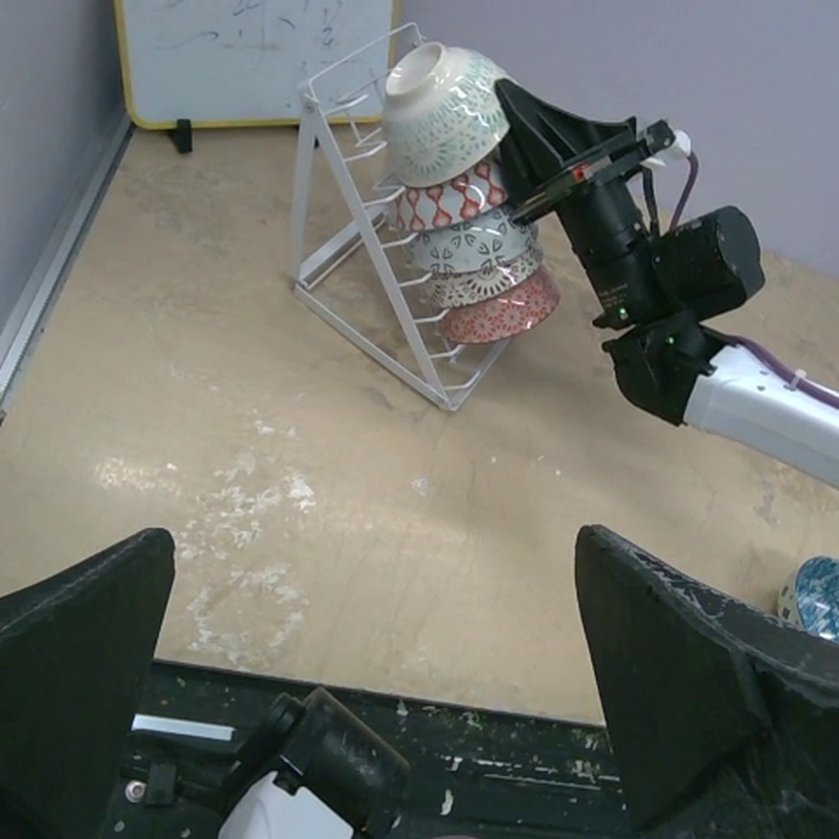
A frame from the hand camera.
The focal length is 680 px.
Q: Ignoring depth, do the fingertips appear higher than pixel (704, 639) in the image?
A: yes
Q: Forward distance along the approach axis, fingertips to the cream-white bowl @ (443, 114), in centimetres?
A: 41 centimetres
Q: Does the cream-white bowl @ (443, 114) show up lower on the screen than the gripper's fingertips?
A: no
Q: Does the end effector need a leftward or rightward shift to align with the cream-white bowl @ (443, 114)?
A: right
